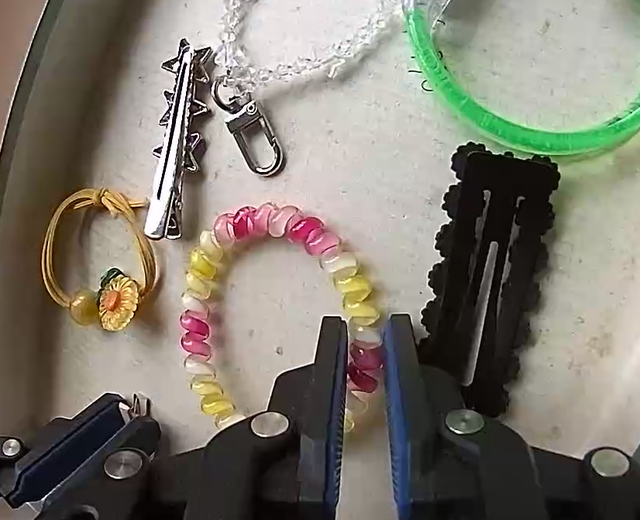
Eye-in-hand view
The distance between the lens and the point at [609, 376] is 11.4 cm.
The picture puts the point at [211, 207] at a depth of 14.5 cm.
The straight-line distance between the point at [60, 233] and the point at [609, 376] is 19.2 cm.
